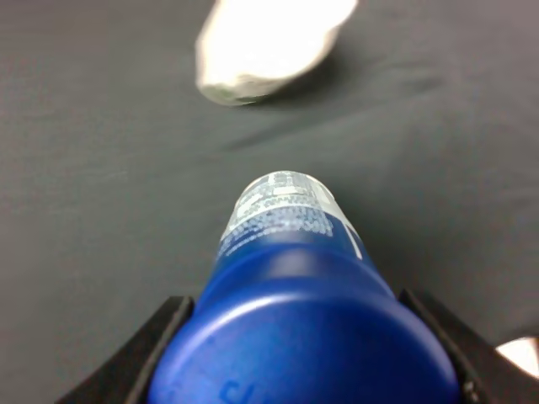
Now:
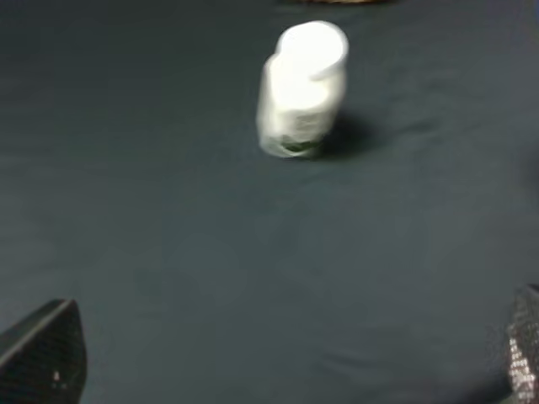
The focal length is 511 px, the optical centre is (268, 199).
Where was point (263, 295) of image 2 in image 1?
[117, 311]
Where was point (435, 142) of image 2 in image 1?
[351, 86]
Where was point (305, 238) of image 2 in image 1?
[176, 228]
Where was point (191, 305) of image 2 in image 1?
[12, 335]
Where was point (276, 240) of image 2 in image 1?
[135, 232]
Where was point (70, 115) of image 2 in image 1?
out of view
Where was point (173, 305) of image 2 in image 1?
out of view
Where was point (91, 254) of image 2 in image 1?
out of view
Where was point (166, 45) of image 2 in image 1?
out of view
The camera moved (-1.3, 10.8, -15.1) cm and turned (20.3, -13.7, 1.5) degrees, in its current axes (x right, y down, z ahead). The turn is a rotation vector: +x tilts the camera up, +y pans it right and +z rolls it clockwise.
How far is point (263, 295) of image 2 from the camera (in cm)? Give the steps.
Match in image 1: (117, 311)
Lens distortion: small
Without the rotation = (117, 311) rotated by (-20.3, 13.7, -1.5) degrees = (237, 520)
Parallax in y = 520 - 295 = 225 px
Pixels from centre = 520 - 199 = 321 px
Depth = (focal length · move down - pixels from centre · move ahead) / parallax = (511 · 10.8 - 321 · (-15.1)) / 225 = (5518.8 - (-4847.1)) / 225 = 10365.9 / 225 = 46.1 cm
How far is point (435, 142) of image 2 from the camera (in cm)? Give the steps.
Match in image 1: (351, 86)
Lens distortion: small
Without the rotation = (351, 86) rotated by (-20.3, 13.7, -1.5) degrees = (482, 265)
Parallax in y = 265 - 142 = 123 px
Pixels from centre = 265 - 199 = 66 px
Depth = (focal length · move down - pixels from centre · move ahead) / parallax = (511 · 10.8 - 66 · (-15.1)) / 123 = (5518.8 - (-996.6)) / 123 = 6515.4 / 123 = 53.0 cm
